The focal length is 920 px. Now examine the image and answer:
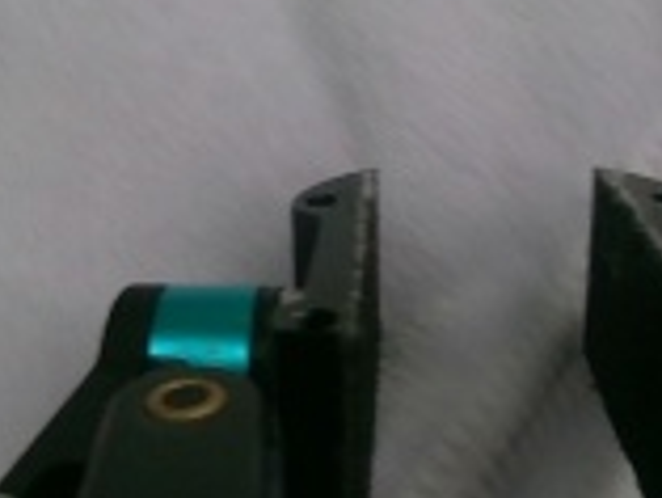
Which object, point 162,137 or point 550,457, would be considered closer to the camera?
point 550,457

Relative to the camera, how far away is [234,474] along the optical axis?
6.3 centimetres

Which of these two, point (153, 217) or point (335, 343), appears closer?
point (335, 343)

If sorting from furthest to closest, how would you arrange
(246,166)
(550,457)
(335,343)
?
(246,166)
(550,457)
(335,343)

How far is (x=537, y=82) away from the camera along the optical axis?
0.493 ft

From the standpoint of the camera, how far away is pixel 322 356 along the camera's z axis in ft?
0.243

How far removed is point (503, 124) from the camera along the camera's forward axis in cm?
14.6

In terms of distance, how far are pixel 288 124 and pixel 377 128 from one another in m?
0.014

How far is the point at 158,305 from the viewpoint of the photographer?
84mm

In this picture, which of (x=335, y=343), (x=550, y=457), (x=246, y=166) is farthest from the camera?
(x=246, y=166)

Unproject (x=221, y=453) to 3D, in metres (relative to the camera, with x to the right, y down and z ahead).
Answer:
(-0.007, 0.014, 0.065)

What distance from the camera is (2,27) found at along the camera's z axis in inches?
6.11

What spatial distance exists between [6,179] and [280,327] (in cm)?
8.0

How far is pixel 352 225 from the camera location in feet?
0.300

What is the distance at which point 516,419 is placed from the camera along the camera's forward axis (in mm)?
122

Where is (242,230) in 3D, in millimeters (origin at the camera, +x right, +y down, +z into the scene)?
(-12, -3, 126)

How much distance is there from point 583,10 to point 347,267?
0.318ft

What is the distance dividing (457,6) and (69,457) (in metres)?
0.112

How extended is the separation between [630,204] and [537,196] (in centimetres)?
4.7

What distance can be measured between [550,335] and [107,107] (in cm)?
7.7

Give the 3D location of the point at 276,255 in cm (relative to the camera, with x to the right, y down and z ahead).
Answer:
(-0.7, 0.1, 12.0)

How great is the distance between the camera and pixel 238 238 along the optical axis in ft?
0.408
